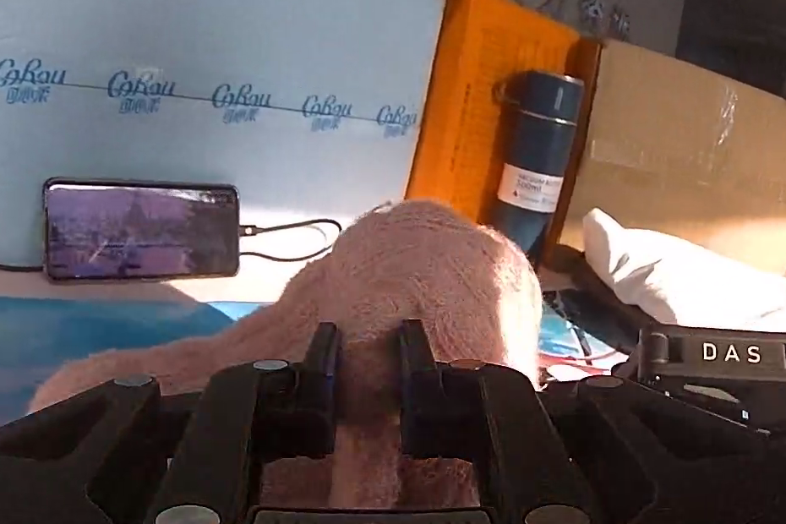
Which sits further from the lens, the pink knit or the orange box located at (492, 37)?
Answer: It's the orange box.
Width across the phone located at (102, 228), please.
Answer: Around 7.1cm across.
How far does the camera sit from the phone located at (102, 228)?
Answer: I'd estimate 42.1cm.
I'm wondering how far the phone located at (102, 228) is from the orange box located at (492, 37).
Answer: Around 42.0cm.
